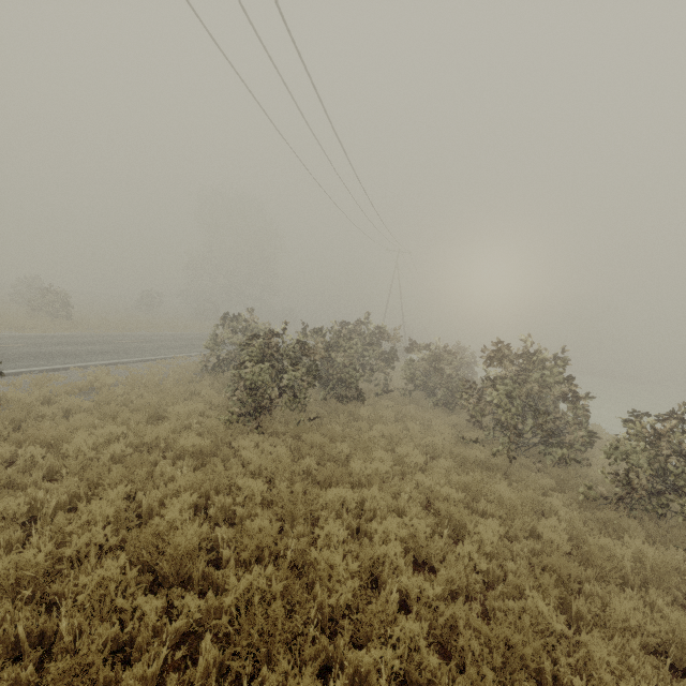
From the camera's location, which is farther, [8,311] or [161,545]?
[8,311]

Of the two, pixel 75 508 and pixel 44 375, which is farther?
pixel 44 375

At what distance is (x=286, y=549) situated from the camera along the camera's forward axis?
207 inches

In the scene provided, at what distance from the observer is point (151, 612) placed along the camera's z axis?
3730mm

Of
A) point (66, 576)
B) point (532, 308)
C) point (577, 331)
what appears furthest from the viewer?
point (532, 308)

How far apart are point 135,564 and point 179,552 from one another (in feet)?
2.34

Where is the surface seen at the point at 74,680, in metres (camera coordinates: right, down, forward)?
(-2.26, 2.84, 2.89)

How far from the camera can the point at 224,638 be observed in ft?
12.5

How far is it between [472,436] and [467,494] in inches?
154

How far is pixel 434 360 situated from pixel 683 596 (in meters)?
9.77

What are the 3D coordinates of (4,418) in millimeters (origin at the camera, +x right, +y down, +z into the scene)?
(-7256, 1621, 7359)

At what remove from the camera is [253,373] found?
895 centimetres

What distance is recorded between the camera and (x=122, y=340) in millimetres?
19328

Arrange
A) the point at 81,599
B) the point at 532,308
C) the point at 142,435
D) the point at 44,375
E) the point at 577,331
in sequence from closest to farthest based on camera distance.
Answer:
the point at 81,599
the point at 142,435
the point at 44,375
the point at 577,331
the point at 532,308

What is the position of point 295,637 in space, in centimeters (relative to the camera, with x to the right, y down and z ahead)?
(-56, 344, 401)

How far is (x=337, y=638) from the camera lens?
401cm

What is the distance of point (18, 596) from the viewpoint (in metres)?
3.58

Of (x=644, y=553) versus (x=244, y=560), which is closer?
(x=244, y=560)

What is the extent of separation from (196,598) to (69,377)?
446 inches

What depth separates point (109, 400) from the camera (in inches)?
383

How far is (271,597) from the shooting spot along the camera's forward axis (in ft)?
13.1

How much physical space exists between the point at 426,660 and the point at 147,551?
356cm
